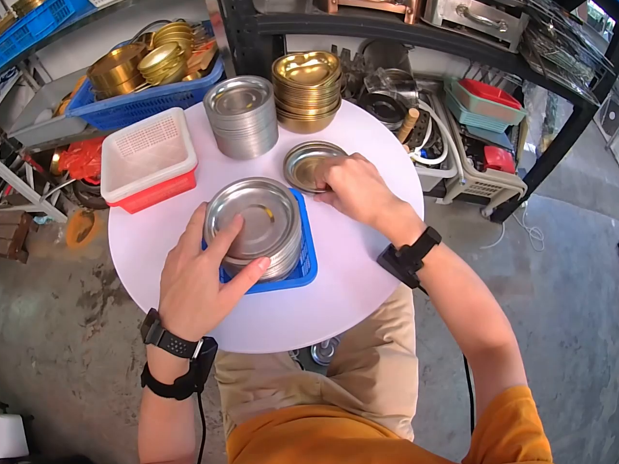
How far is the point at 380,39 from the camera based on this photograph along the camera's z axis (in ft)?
2.916

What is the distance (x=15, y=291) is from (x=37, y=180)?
2.332 feet

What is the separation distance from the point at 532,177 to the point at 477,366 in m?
1.157

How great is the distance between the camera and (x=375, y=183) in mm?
381

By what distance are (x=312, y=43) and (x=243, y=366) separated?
1.314 meters

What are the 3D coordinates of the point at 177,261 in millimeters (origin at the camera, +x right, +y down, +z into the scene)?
(-144, 32, 299)

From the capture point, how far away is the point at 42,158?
1.060 m

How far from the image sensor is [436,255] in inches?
13.34

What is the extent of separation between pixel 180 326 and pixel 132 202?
283 millimetres

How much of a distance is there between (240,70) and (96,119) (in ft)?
1.709

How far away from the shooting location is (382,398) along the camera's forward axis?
18.36 inches

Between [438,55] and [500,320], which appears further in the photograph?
[438,55]

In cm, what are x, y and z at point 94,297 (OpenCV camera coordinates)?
(-101.5, 30.5, 110.9)

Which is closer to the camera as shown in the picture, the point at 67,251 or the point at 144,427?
the point at 144,427

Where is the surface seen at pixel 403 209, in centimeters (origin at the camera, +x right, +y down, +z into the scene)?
(12.1, -2.9, 36.7)

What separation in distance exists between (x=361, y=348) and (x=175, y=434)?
40.3cm

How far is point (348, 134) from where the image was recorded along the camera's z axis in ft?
1.852

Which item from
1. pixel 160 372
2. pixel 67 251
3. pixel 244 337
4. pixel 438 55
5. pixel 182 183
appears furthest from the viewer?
pixel 67 251

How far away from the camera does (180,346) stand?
0.868 feet

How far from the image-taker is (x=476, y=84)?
3.019ft

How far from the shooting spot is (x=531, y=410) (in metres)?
0.195

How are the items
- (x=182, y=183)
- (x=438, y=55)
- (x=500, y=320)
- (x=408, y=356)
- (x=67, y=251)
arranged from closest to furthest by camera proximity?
(x=500, y=320) → (x=182, y=183) → (x=408, y=356) → (x=438, y=55) → (x=67, y=251)

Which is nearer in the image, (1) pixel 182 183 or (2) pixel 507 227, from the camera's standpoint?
(1) pixel 182 183
